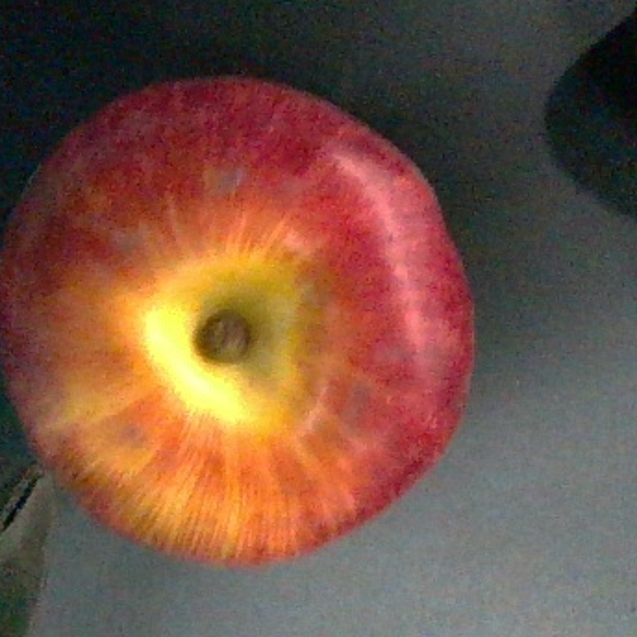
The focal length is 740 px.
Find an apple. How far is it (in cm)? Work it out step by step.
Pixel: (234, 323)
Opposite edges: (140, 92), (321, 544)
Size in the image = √((321 − 140)² + (544 − 92)²) = 487 px
Real size ≈ 7.2 cm
Distance = focal length × real size ÷ size in the image = 740 × 7.2 ÷ 487 = 10.9 cm
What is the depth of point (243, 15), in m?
0.17
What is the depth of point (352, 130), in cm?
11.0
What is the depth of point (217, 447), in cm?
10.1
